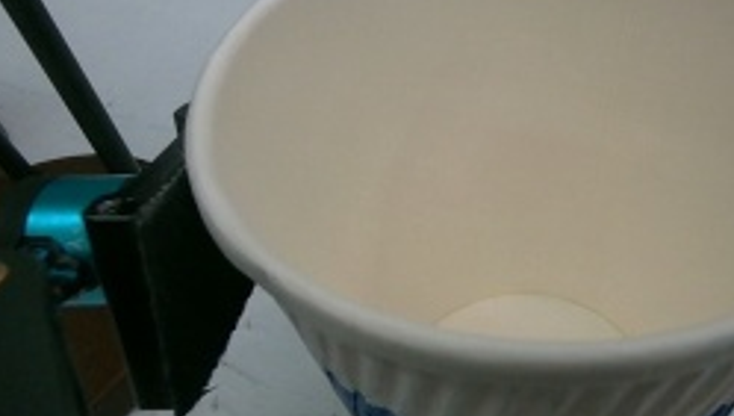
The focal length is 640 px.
Question: What's the camera depth reading for point [75, 208]? Answer in a sentence.
Answer: Along the camera's viewing axis, point [75, 208] is 0.079 m out.

Question: At which pixel can you see a single paper cup, and how far away, in meters?
Answer: [549, 202], 0.116 m

Question: is point [275, 39] further away than 0.2 m from cam
Yes or no?
Answer: No.

